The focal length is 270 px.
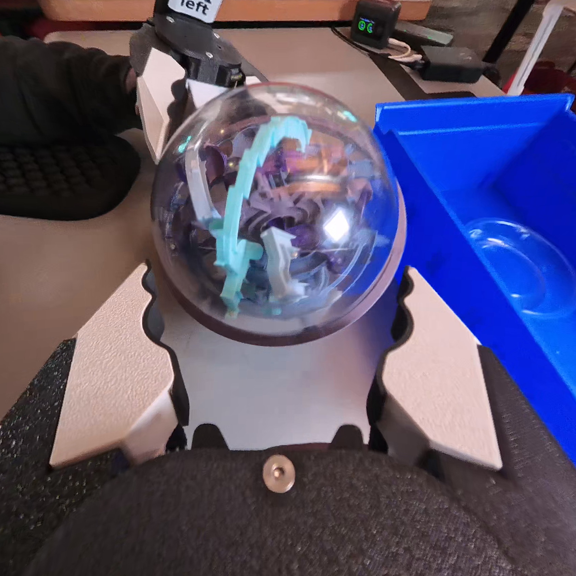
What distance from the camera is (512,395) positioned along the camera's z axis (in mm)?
70

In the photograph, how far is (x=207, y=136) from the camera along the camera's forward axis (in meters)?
0.13

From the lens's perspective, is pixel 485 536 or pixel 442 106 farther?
pixel 442 106

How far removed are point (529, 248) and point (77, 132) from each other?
50.6 cm

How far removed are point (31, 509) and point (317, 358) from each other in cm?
19.3

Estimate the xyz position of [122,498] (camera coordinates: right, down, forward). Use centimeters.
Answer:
(-2.8, 3.6, 4.6)

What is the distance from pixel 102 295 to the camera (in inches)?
9.25

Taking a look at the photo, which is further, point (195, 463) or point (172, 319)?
point (172, 319)

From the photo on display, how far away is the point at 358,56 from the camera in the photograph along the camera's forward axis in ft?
1.67

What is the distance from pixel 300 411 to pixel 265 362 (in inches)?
1.77

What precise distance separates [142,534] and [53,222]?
0.33 m

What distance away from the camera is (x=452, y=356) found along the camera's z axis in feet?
0.26

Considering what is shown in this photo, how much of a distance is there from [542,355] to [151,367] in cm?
17.3

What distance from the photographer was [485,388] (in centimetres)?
7.2

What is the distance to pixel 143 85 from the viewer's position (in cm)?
17.4

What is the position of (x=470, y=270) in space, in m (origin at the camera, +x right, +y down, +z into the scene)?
(0.111, -0.011, 0.171)

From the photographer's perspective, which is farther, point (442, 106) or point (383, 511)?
point (442, 106)

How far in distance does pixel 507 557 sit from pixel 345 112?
0.16 m

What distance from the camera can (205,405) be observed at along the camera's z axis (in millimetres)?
202

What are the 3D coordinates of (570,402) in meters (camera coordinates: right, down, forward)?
(0.128, 0.052, 0.130)

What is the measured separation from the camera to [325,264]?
0.13 metres
